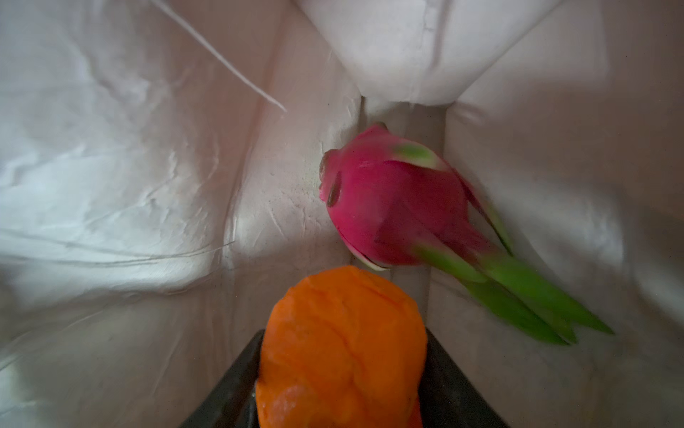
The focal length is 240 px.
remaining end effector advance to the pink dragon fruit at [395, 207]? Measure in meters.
0.060 m
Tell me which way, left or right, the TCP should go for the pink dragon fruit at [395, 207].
Right
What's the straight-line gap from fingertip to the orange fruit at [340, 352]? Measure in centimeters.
2.7 cm
